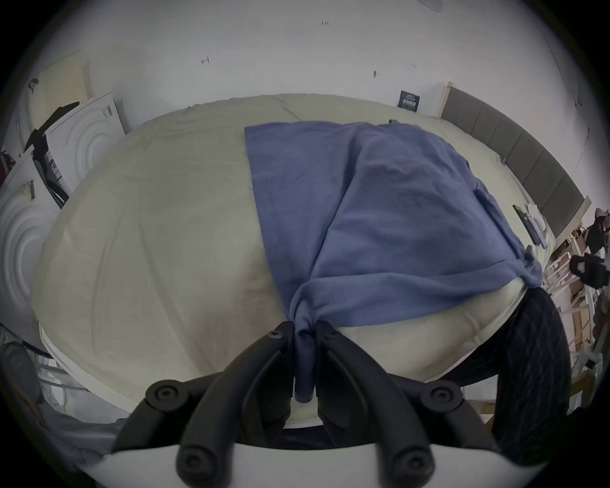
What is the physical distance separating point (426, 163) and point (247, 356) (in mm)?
413

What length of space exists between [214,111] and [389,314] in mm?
783

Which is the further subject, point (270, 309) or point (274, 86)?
point (274, 86)

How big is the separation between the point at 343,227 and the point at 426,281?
103 millimetres

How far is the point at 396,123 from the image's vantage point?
403mm

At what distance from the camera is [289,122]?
1.263ft

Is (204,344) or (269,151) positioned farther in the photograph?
(269,151)

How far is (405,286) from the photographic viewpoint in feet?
0.482

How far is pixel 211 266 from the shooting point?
0.160 meters

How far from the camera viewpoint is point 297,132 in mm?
329

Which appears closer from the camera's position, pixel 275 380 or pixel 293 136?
pixel 275 380

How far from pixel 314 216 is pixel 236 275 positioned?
10.4 cm

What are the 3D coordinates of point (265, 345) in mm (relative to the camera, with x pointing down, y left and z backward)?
(47, 19, -75)

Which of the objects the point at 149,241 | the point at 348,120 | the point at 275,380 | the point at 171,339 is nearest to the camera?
the point at 275,380

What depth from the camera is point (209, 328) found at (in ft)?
0.417

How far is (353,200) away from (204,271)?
7.35 inches

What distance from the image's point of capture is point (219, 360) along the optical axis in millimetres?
114

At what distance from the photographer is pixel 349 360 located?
6.3 cm

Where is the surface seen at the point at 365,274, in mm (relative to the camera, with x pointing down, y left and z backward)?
(27, -54, -155)

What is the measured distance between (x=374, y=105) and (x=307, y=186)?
850mm

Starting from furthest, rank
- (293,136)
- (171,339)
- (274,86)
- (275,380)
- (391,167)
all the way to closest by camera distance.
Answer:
1. (274,86)
2. (293,136)
3. (391,167)
4. (171,339)
5. (275,380)

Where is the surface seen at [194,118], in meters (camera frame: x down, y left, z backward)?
(-0.440, 0.387, -0.452)

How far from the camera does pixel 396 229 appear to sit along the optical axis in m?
0.193
